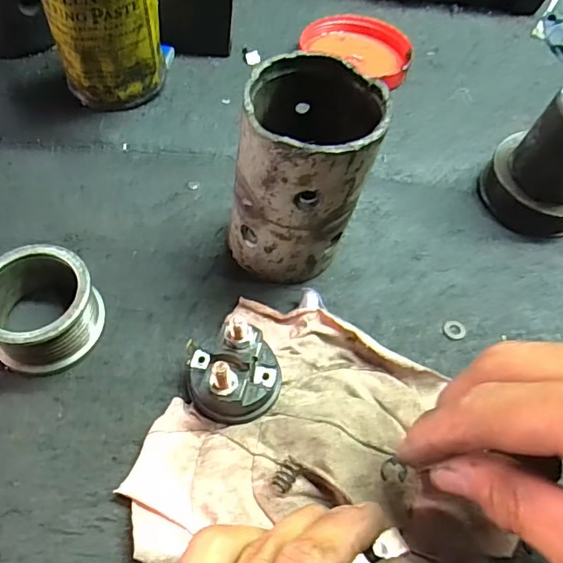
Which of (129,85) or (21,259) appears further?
(129,85)

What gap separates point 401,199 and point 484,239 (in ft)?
0.190

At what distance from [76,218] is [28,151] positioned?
0.248 feet

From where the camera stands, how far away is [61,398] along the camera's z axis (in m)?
0.256

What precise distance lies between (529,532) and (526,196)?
0.233m

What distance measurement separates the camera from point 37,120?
0.365 metres

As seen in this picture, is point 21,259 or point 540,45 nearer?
point 21,259

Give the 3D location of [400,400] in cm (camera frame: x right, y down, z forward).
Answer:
(5.8, 6.0, 26.5)

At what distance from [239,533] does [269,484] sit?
0.038 m

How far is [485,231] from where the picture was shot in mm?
356

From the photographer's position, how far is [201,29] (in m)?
0.408

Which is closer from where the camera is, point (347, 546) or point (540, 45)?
point (347, 546)

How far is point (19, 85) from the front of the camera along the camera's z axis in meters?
0.380

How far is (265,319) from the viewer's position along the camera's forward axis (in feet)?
0.953

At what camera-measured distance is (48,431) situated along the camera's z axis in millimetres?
246

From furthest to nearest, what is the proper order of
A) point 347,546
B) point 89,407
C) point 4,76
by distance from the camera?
point 4,76 > point 89,407 > point 347,546

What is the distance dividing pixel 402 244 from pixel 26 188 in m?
0.250

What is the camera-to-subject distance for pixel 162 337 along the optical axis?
11.06 inches

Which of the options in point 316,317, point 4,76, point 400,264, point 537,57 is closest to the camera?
point 316,317

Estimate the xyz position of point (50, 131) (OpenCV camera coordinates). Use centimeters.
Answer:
(-16.9, -11.0, 36.1)

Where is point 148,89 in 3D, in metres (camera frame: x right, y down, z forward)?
(-0.100, -0.142, 0.374)

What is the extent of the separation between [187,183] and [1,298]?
14.0 cm

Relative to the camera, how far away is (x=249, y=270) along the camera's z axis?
1.005 feet
